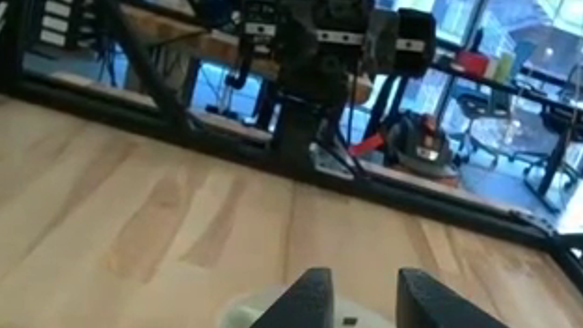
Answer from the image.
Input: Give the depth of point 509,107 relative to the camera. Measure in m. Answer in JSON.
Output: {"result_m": 4.326}
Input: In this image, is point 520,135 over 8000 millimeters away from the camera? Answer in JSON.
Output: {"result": false}
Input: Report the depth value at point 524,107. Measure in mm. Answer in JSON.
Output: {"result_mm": 4309}
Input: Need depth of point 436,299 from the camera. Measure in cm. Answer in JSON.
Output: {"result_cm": 9.0}
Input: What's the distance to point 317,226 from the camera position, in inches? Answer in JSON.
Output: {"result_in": 25.2}
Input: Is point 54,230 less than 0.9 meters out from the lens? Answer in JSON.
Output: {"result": true}
